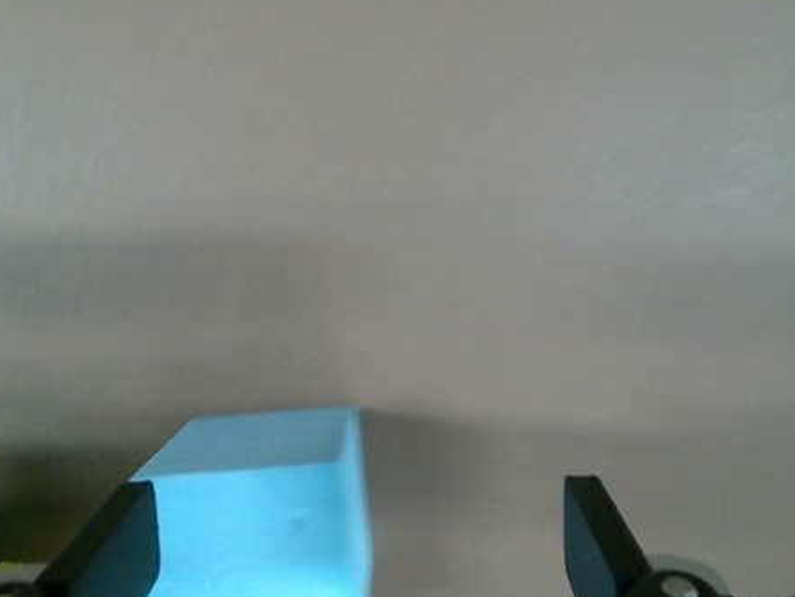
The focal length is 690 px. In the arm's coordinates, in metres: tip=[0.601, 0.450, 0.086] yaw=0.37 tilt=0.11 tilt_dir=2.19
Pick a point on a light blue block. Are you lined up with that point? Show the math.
Light blue block: pixel (262, 496)
Spot straight below the gripper: (381, 402)
Gap right in the picture ≈ -0.029 m
Gap up in the picture ≈ -0.010 m
Picture right, in the arm's axes = (cos(yaw), sin(yaw)) = (cos(0.37), sin(0.37)) = (0.932, 0.362)
Picture up, in the arm's axes = (-sin(yaw), cos(yaw)) = (-0.362, 0.932)
Move = gap right × picture right + gap up × picture up = -0.029 × (0.932, 0.362) + (-0.010) × (-0.362, 0.932) = (-0.023, -0.020) m
Target = tip + move = (0.601, 0.450) + (-0.023, -0.020) = (0.578, 0.430) m
Distance to move = √((-0.023)² + (-0.020)²) = 0.030 m
Lined up (within 0.02 m)? 0.030 ≥ 0.02, so no
